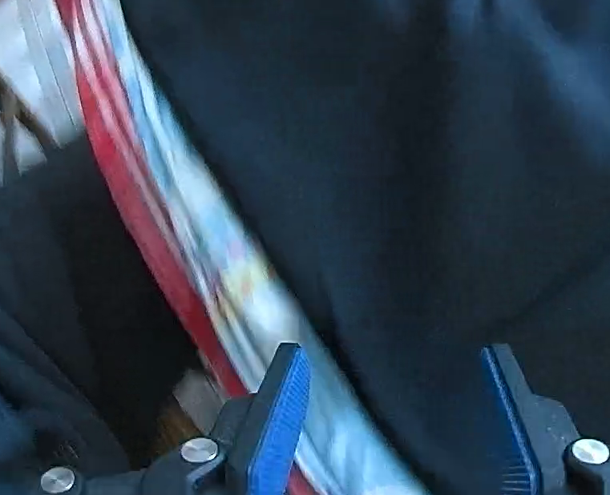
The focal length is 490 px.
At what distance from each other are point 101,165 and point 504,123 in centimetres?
24.2

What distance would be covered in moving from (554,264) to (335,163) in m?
0.099

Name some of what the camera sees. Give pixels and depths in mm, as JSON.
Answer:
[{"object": "pants", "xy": [505, 158], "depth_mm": 184}]

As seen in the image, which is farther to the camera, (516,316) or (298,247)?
(298,247)

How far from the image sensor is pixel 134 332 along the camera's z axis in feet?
1.015

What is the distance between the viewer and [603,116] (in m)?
0.173

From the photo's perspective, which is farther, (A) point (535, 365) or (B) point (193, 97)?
(B) point (193, 97)

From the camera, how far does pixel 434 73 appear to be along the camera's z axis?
0.674 ft

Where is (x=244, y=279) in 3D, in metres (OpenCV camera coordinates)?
(-0.026, 0.014, 0.212)

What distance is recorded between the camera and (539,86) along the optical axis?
0.614 feet

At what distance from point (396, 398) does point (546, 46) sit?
165 millimetres

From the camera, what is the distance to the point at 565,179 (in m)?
0.173

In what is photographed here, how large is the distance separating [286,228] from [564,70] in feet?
0.460

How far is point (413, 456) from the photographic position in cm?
15.8

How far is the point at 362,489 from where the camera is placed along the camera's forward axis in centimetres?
16.6

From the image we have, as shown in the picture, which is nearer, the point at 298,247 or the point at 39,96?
the point at 298,247

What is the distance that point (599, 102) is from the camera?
0.176 metres

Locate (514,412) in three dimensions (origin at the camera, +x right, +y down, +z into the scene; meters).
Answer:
(0.036, 0.030, 0.079)
